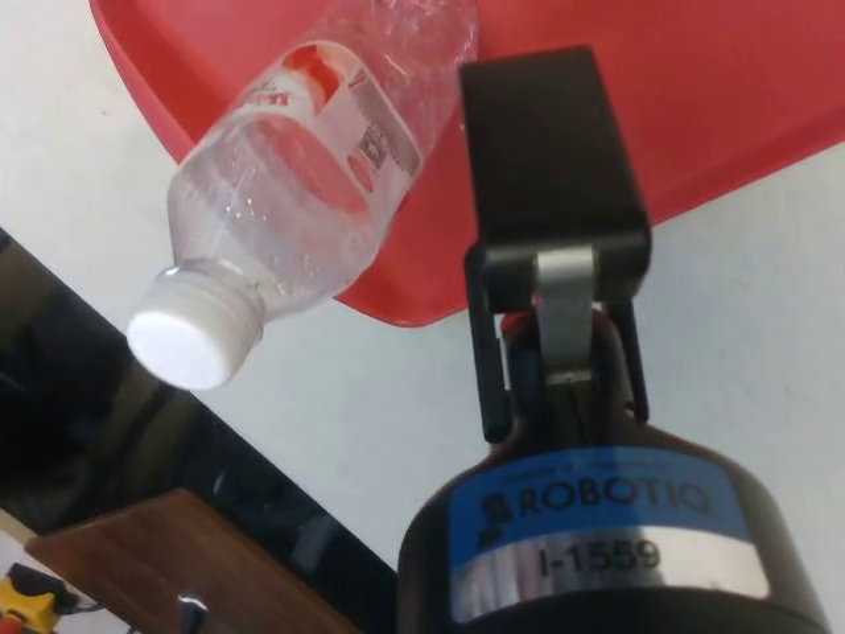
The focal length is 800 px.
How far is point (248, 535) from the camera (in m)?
0.88
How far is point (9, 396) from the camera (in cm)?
157.4
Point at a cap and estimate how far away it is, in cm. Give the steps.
Position in the image: (194, 329)
Edges: (144, 299), (242, 364)
Size in the image = √((242 - 144)² + (364 - 299)²) = 118 px
Real size ≈ 3.1 cm
Depth = focal length · real size / size in the image = 800 · 3.1 / 118 = 21.0 cm
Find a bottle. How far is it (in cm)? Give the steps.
Position in the image: (283, 201)
Edges: (229, 112), (379, 245)
Size in the image = √((379 - 229)² + (245 - 112)²) = 200 px
Real size ≈ 6.3 cm
Depth = focal length · real size / size in the image = 800 · 6.3 / 200 = 25.2 cm
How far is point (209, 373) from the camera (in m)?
0.22
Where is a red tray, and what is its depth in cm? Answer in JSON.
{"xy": [726, 89], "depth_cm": 35.7}
